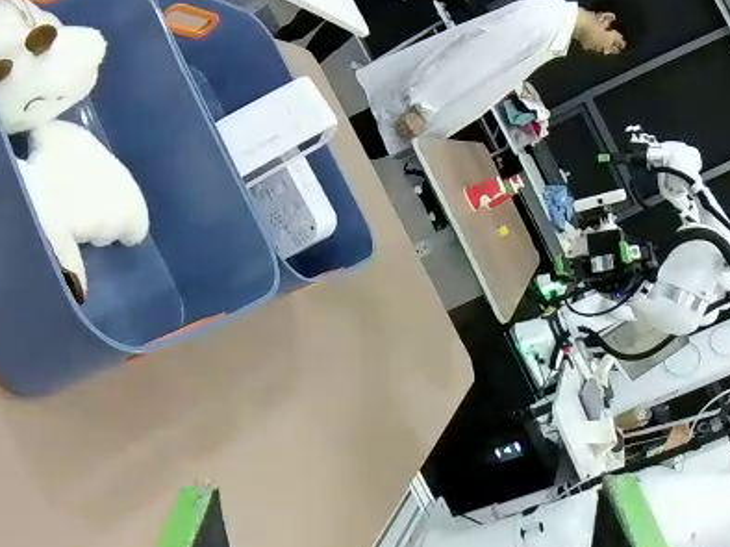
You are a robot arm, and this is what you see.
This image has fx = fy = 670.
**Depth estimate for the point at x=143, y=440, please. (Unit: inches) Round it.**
The camera is 16 in from the point at x=143, y=440.

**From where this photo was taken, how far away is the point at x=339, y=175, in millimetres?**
658 mm.

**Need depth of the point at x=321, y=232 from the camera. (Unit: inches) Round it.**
Depth: 23 in.

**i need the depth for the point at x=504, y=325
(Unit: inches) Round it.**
Somewhere near 78 in.

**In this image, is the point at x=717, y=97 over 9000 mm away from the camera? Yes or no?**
no

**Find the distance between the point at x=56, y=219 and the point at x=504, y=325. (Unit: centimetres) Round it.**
Somewhere around 173 cm.

